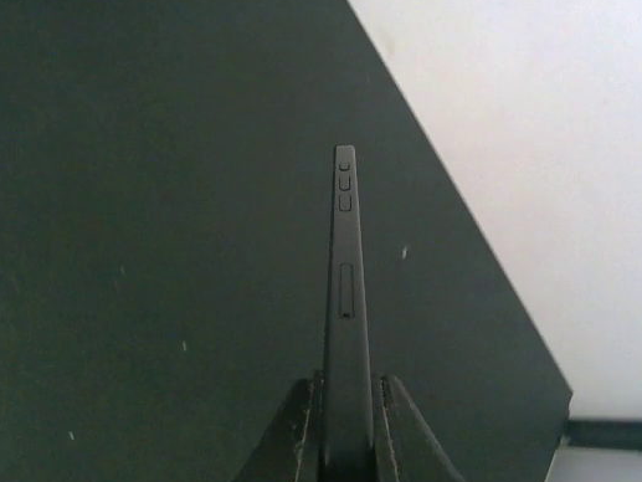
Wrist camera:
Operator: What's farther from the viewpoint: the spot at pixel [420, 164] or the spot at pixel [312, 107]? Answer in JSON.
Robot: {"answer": "spot at pixel [420, 164]"}
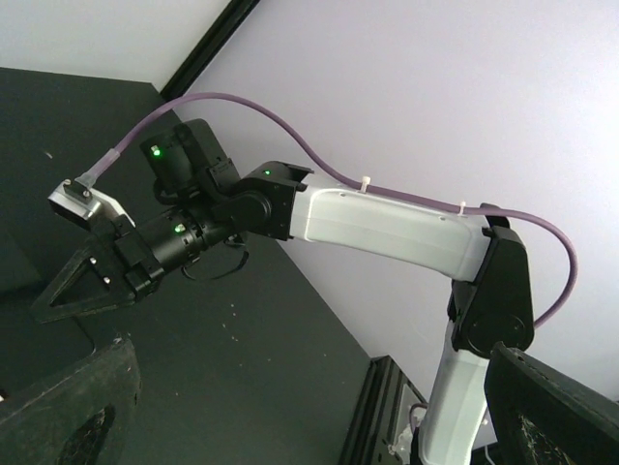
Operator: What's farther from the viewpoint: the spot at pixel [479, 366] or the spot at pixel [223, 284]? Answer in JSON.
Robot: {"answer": "spot at pixel [223, 284]"}
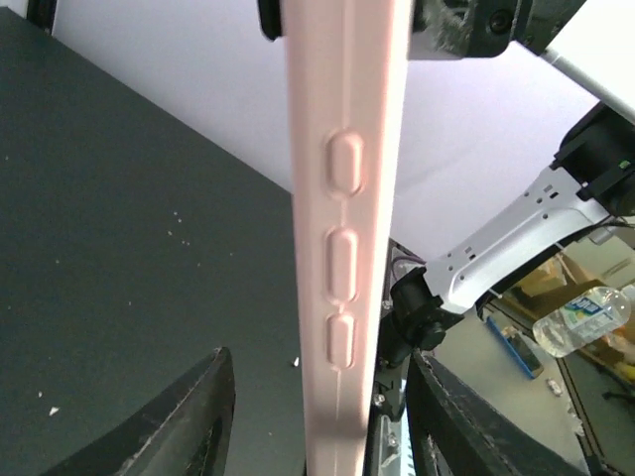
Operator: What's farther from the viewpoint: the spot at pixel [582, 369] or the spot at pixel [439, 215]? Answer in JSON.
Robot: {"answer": "spot at pixel [582, 369]"}
